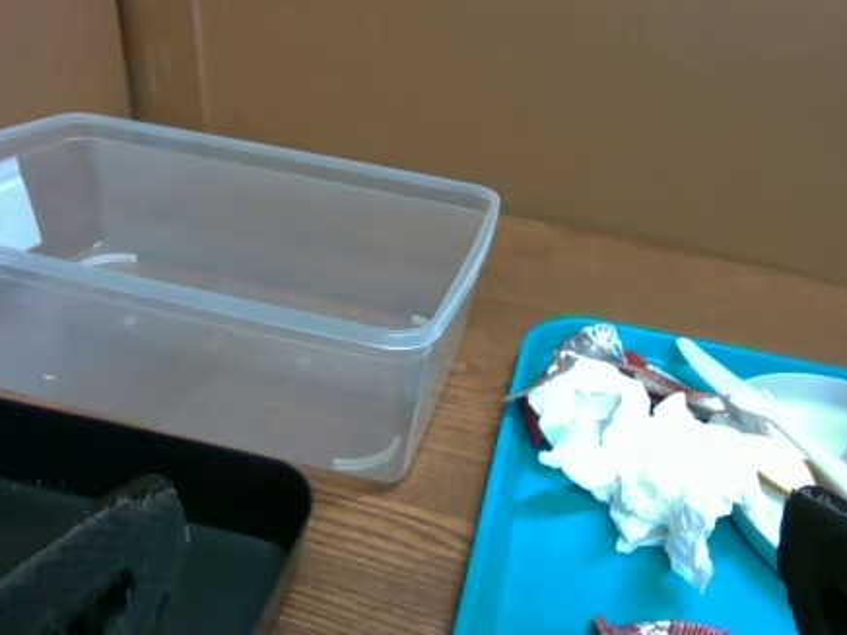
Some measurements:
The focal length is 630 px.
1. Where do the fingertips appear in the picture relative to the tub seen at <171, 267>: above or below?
below
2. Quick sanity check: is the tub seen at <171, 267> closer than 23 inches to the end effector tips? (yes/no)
yes
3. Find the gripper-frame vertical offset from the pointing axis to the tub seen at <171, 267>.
down by 4.8 inches
